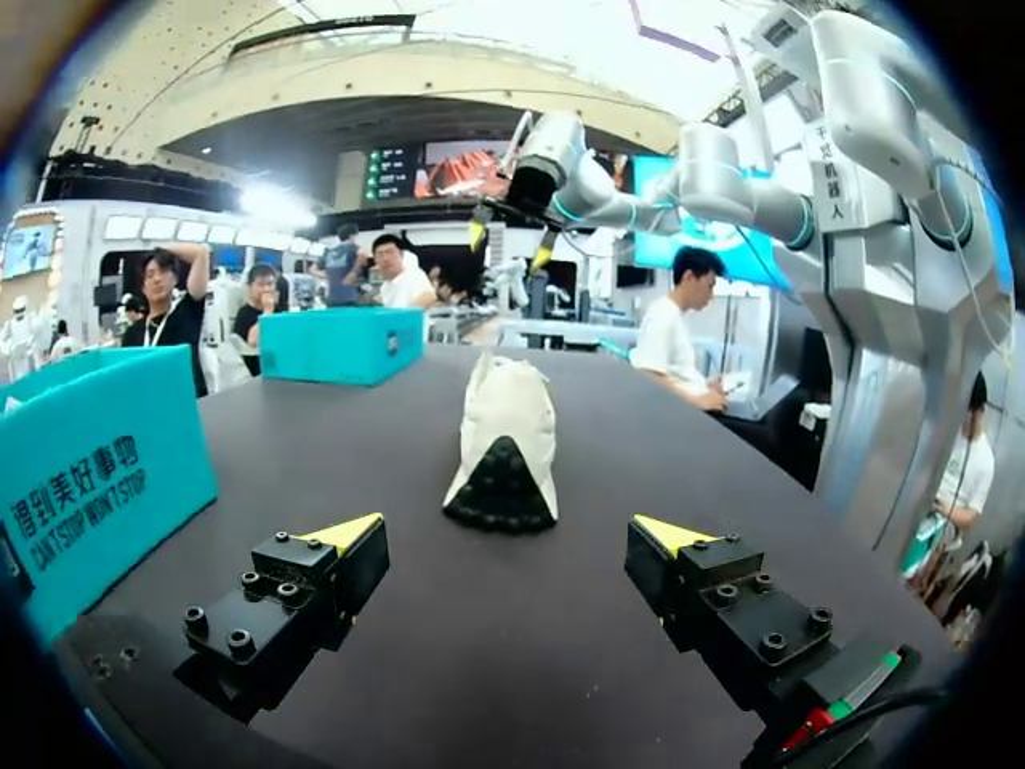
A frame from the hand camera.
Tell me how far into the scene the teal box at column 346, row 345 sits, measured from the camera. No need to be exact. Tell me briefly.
The teal box at column 346, row 345 has a depth from the camera of 59 cm.
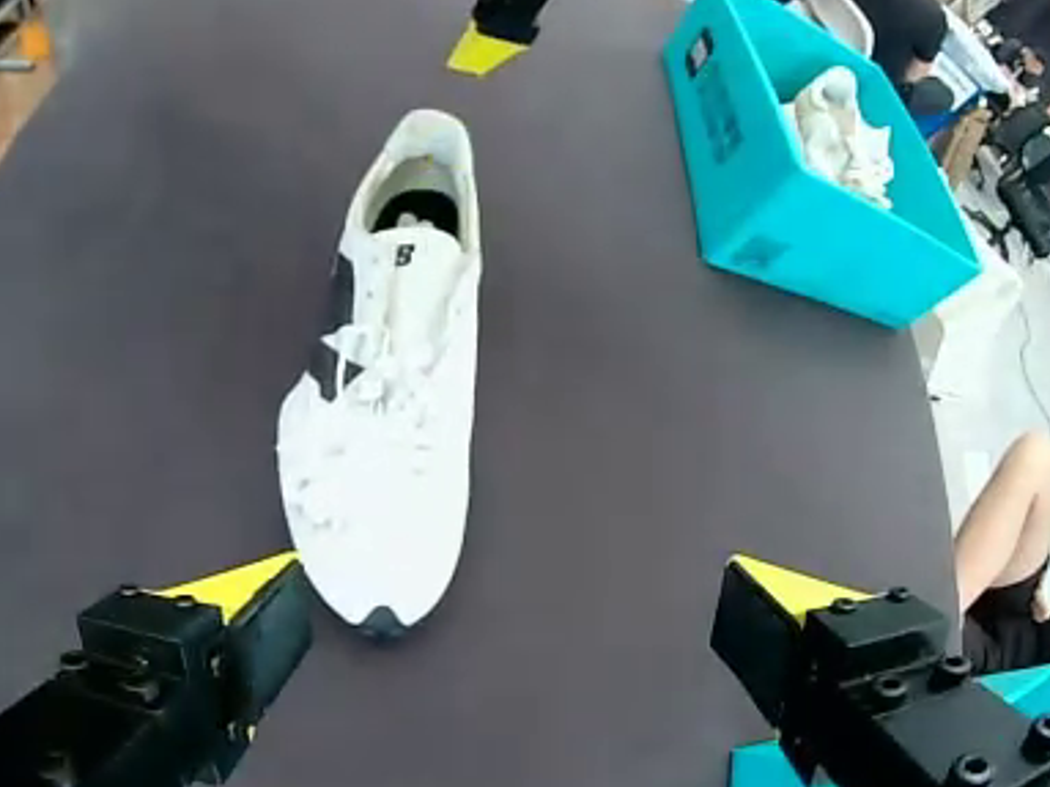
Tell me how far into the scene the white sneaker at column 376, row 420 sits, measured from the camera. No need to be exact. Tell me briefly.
The white sneaker at column 376, row 420 has a depth from the camera of 28 cm.
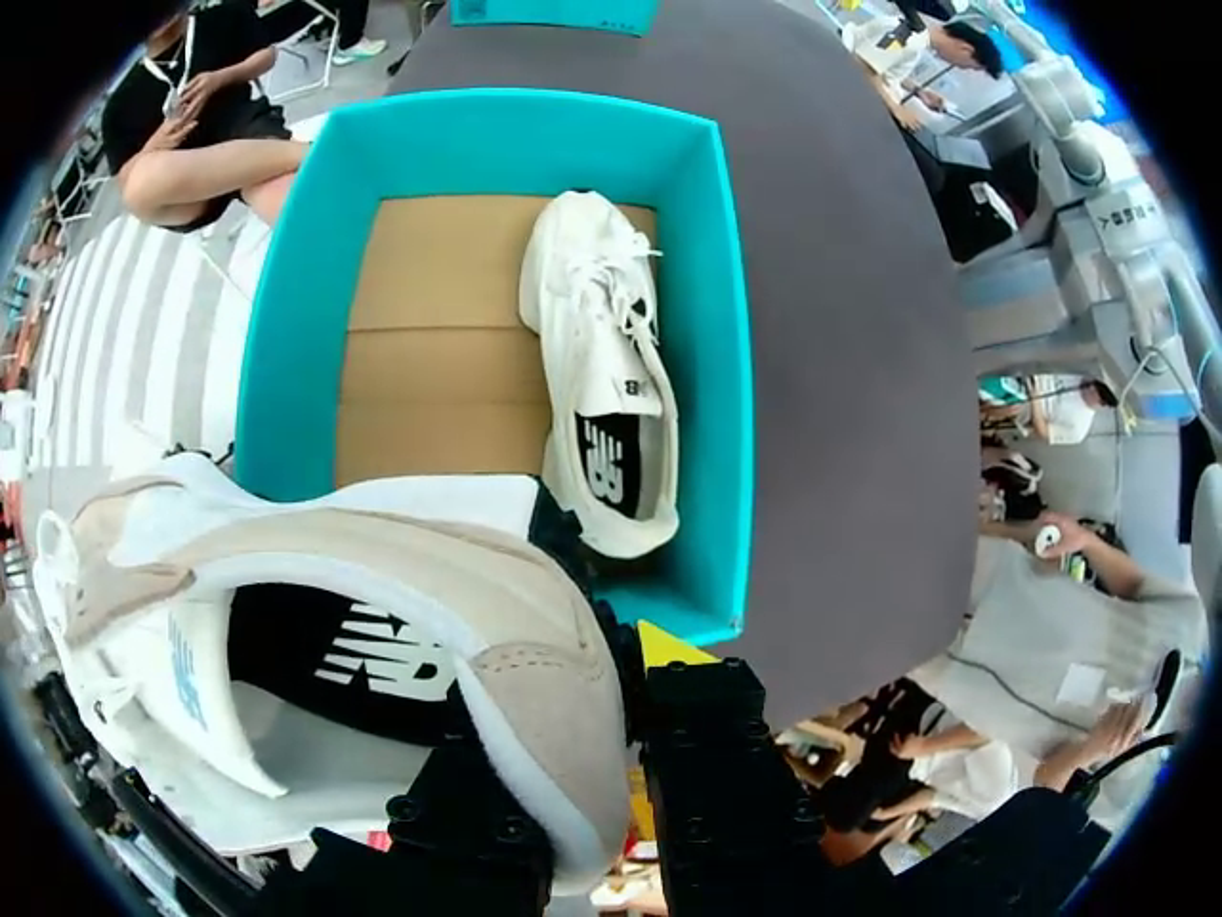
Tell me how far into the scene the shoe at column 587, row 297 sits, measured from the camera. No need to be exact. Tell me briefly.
The shoe at column 587, row 297 has a depth from the camera of 24 cm.
